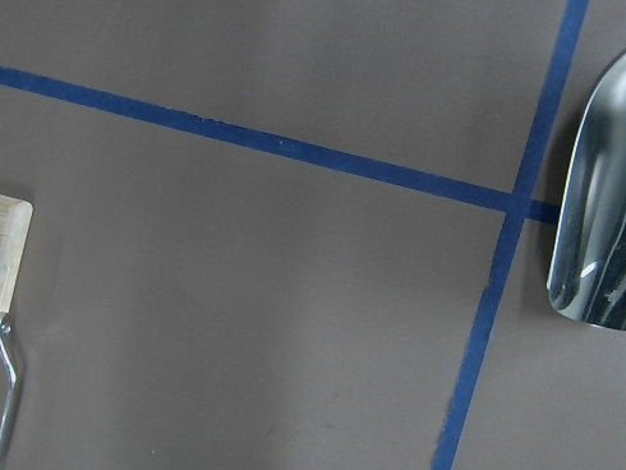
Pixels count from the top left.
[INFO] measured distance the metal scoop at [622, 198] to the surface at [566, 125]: 0.046 m
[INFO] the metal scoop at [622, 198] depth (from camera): 0.290 m
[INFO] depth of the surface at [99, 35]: 0.310 m
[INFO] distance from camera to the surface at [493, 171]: 0.310 m
